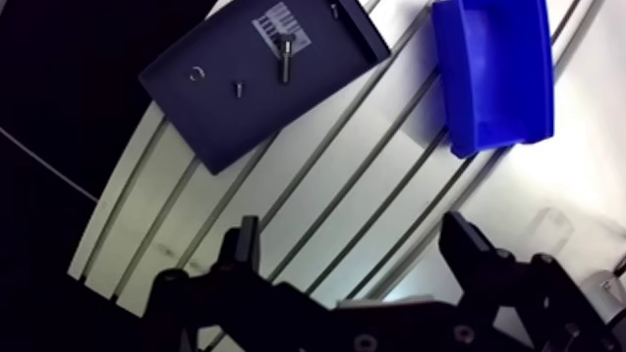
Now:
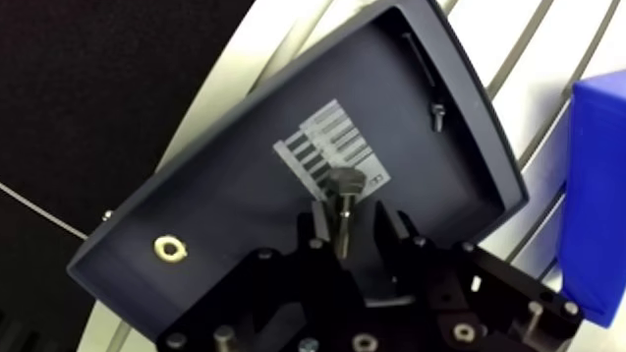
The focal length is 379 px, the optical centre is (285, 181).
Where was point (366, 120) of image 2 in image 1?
[297, 10]
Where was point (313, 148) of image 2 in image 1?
[270, 24]
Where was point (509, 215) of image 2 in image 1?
[378, 62]
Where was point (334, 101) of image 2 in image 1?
[281, 2]
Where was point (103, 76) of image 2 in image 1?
[133, 54]
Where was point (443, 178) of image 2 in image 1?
[342, 46]
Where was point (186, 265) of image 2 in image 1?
[200, 85]
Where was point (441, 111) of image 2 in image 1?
[336, 8]
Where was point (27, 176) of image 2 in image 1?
[53, 139]
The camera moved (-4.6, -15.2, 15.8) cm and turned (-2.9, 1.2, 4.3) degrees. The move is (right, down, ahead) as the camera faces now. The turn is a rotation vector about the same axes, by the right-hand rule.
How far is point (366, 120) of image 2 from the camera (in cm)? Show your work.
In image 1: (297, 10)
Lens distortion: too large to triangulate
Depth: about 17.1 cm
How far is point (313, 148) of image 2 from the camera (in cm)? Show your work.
In image 1: (270, 24)
Lens distortion: too large to triangulate
Depth: about 17.5 cm
